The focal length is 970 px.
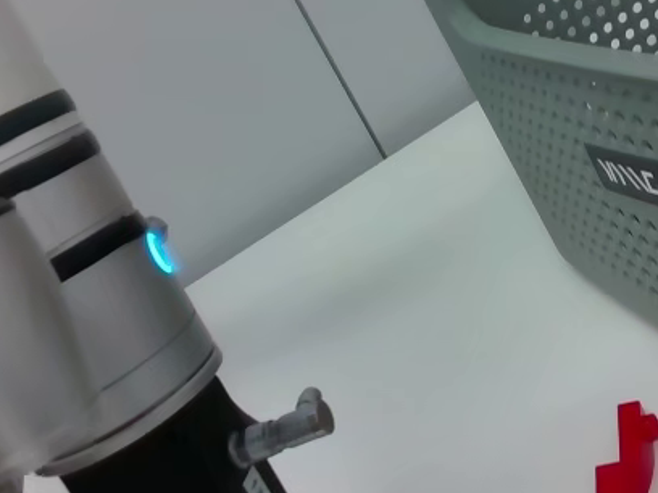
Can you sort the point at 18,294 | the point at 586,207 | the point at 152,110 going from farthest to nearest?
the point at 152,110
the point at 586,207
the point at 18,294

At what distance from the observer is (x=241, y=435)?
299 mm

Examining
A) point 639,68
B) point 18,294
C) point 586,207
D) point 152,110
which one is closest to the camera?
point 18,294

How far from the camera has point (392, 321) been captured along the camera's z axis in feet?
1.855

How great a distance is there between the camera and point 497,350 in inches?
19.30

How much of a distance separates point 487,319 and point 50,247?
0.302 m

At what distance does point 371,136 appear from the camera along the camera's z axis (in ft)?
2.612

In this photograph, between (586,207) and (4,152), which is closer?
(4,152)

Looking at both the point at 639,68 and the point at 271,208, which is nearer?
the point at 639,68

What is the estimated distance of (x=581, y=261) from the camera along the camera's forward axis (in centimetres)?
47.2

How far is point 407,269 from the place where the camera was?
0.606 m

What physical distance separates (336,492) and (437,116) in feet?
1.351

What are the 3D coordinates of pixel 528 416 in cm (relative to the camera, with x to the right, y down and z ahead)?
(8.9, 7.6, 44.0)

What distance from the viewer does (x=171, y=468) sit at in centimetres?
28.1

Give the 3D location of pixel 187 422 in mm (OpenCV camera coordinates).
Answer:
(-40, 50, 283)

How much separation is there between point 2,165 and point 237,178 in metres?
0.521

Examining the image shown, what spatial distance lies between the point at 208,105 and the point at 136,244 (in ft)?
1.597

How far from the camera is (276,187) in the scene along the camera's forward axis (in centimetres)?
79.0

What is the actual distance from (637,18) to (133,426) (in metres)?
0.376

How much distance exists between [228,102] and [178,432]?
50.3cm

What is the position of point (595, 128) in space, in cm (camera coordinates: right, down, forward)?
(9.8, -4.3, 35.3)

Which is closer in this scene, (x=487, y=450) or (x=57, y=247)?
(x=57, y=247)

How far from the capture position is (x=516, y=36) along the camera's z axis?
14.38 inches
